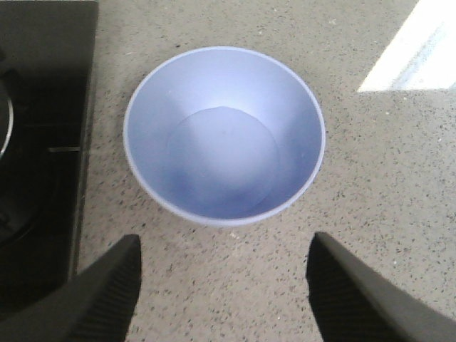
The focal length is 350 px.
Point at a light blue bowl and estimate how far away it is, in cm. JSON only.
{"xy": [224, 127], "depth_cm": 32.9}
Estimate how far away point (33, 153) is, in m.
0.312
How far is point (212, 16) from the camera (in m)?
0.406
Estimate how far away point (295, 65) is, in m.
0.382
